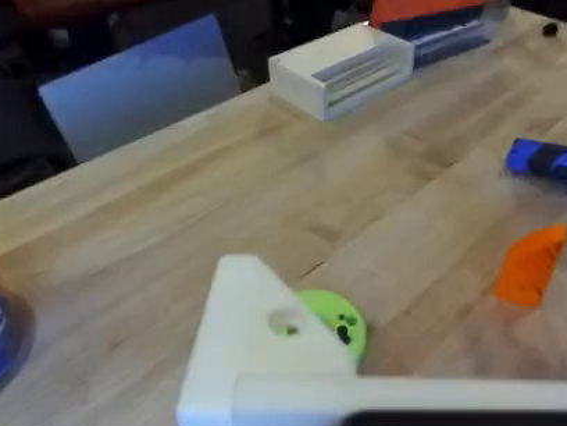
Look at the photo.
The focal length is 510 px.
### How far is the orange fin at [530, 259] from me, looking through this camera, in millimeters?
The camera is 416mm from the orange fin at [530, 259].

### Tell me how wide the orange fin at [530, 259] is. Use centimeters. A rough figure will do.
Approximately 4cm.

